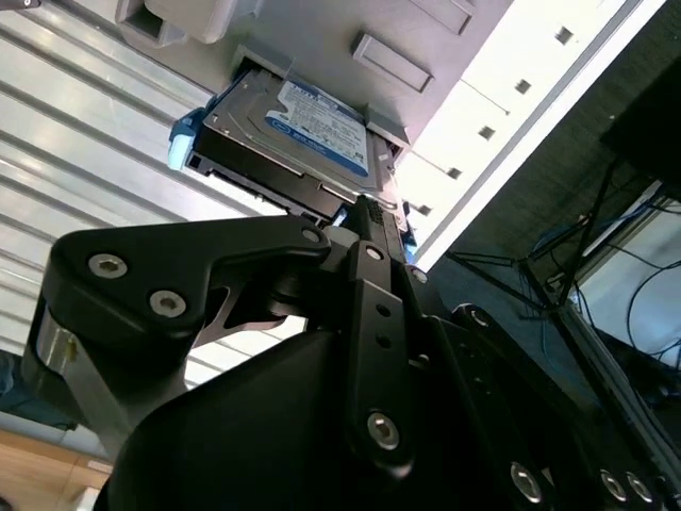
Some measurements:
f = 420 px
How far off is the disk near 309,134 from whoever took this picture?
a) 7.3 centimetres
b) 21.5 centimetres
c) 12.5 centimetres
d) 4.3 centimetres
b
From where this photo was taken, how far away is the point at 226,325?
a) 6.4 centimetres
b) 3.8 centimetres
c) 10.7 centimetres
c
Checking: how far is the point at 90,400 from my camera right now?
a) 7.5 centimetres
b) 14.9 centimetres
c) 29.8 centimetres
a
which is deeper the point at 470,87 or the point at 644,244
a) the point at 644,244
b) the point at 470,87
a
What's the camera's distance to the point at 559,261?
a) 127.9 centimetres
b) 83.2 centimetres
a
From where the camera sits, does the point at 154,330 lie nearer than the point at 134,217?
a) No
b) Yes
b
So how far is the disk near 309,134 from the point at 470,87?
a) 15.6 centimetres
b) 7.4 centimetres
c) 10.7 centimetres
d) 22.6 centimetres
a
